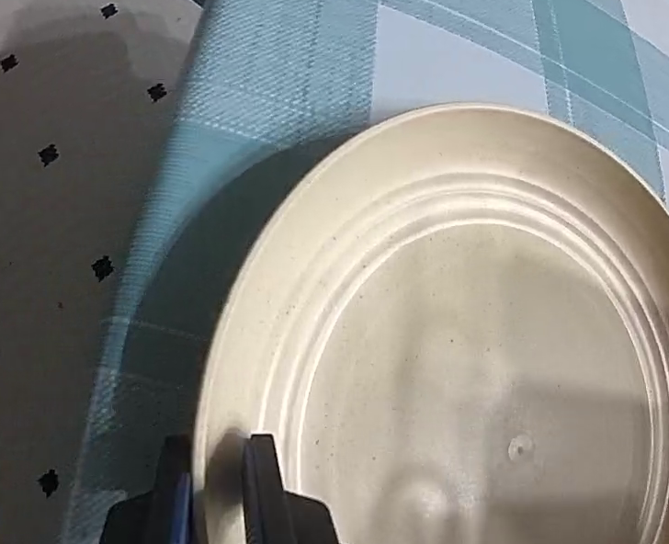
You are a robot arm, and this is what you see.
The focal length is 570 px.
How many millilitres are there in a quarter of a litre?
A quarter of a litre is 250 millilitres.
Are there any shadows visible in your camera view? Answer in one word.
Yes
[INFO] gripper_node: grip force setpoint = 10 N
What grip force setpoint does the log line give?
The grip force setpoint is 10 N.
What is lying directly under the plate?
A blue and white checked cloth
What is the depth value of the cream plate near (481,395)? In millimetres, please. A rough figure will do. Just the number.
157
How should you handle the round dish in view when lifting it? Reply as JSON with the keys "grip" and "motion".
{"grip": "pinch the rim firmly without squeezing too hard", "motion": "lift slowly and keep it level"}
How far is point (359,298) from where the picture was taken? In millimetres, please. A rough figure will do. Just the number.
149
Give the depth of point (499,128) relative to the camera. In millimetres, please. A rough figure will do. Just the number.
161
